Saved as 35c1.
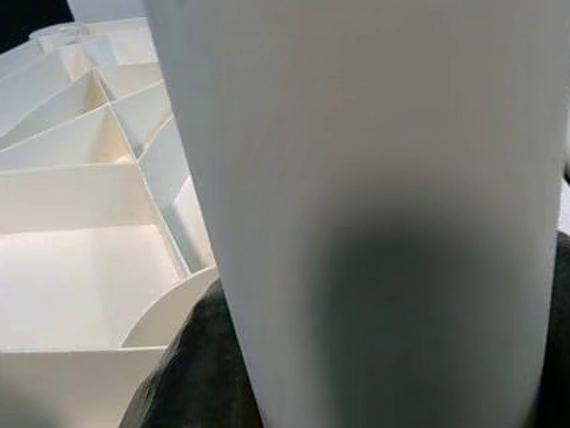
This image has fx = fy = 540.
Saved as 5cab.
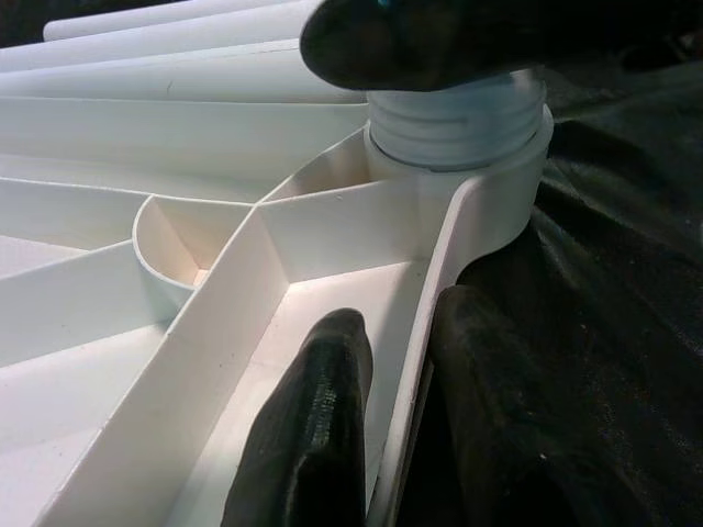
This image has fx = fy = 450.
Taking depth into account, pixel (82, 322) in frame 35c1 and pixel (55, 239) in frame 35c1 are 6.6 centimetres apart.
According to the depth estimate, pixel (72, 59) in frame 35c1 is 48.2 centimetres from the camera.
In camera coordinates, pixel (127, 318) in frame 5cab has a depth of 15.9 centimetres.
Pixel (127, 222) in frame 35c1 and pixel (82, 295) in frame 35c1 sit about 4.9 centimetres from each other.
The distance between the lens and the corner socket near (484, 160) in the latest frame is 12.5 centimetres.
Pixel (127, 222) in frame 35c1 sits 25.8 centimetres from the camera.
